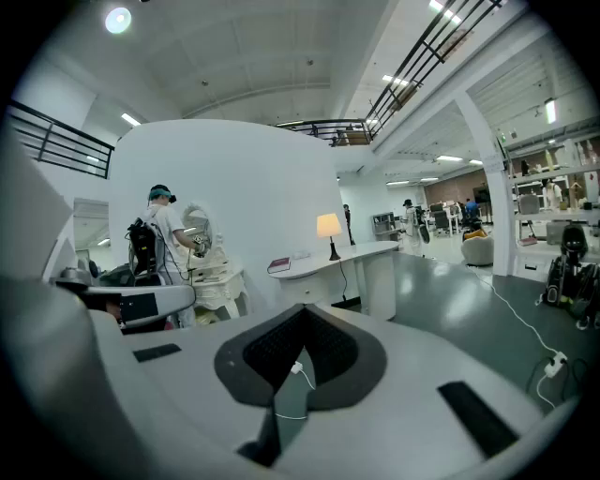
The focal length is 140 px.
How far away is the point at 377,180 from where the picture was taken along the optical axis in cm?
430.4

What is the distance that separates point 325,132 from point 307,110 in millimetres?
2324

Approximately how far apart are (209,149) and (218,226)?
987mm

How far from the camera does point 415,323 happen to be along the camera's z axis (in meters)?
0.972

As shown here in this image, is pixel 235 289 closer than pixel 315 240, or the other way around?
pixel 235 289

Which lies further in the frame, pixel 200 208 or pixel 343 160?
pixel 343 160

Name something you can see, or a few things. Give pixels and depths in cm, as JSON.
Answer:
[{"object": "lamp", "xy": [328, 225], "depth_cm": 103.8}]

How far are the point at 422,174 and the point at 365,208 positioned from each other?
317.0 cm

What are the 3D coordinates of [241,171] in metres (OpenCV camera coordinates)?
(-0.691, -0.752, 1.455)

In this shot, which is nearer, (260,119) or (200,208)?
(200,208)

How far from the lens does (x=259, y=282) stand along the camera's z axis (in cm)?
152.7

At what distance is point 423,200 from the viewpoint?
4.744 metres

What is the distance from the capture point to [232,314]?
1.086 meters

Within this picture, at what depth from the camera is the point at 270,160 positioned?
57.89 inches

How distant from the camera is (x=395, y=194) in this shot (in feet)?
15.294

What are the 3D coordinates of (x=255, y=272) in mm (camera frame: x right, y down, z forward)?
(-525, 400, 1523)

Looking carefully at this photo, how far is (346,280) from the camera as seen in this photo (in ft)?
5.201

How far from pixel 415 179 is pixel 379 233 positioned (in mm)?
2919
